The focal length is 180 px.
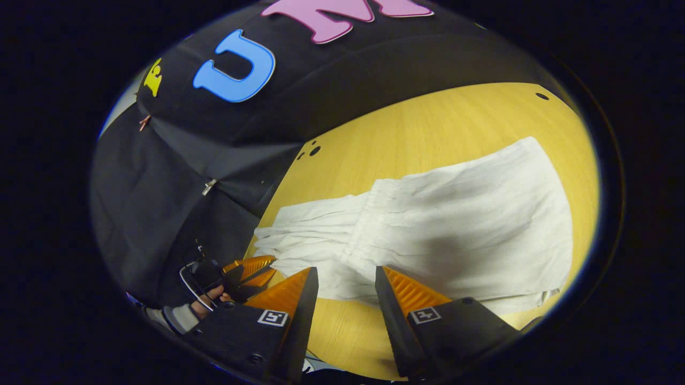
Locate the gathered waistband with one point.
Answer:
(372, 208)

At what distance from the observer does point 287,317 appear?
2.44 inches

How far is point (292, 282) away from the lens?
0.373ft

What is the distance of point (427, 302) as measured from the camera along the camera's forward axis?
0.079 m

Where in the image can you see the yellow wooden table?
[428, 128]

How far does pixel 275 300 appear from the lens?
0.085 metres

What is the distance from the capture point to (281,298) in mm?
89

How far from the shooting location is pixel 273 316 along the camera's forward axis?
0.061 meters
